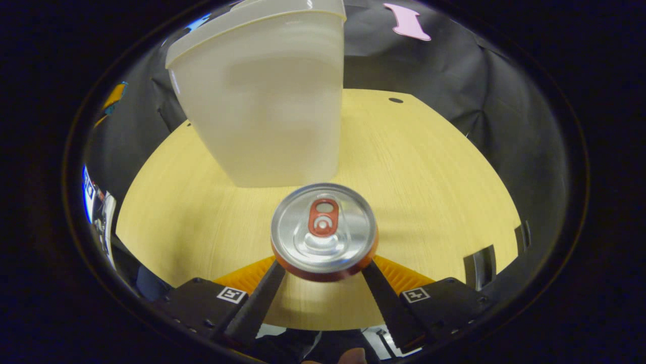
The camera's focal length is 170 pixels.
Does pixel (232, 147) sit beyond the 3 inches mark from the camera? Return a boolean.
True
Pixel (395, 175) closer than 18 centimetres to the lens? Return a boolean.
False
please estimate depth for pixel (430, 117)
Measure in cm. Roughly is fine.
37 centimetres or so.
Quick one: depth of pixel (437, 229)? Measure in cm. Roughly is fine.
About 17 centimetres.
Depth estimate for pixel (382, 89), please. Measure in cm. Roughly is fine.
Pixel (382, 89) sits about 54 centimetres away.
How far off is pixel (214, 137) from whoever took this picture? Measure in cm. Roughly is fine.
14 centimetres or so.
